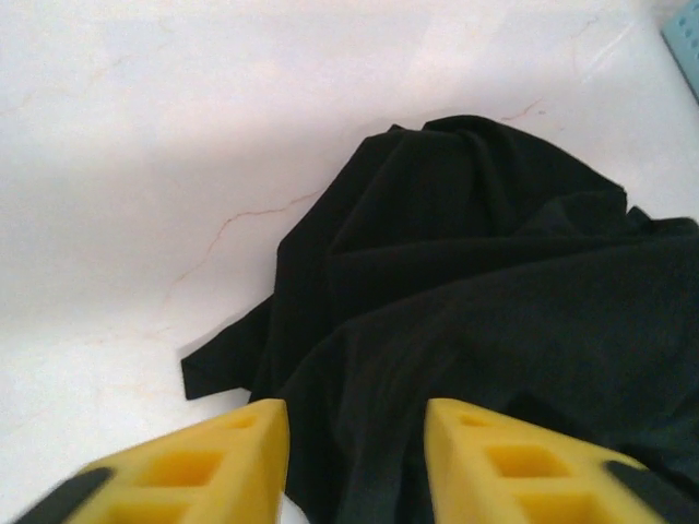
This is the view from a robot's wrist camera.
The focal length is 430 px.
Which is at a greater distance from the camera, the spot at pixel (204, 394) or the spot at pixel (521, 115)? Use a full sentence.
As for the spot at pixel (204, 394) and the spot at pixel (521, 115), the farther away is the spot at pixel (521, 115).
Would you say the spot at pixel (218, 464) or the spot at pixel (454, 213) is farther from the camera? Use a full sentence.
When the spot at pixel (218, 464) and the spot at pixel (454, 213) are compared by camera distance, the farther is the spot at pixel (454, 213).
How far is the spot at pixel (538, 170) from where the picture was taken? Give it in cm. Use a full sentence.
Looking through the camera, the spot at pixel (538, 170) is about 32 cm away.
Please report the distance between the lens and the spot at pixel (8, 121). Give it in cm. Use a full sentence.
The spot at pixel (8, 121) appears at a camera distance of 27 cm.
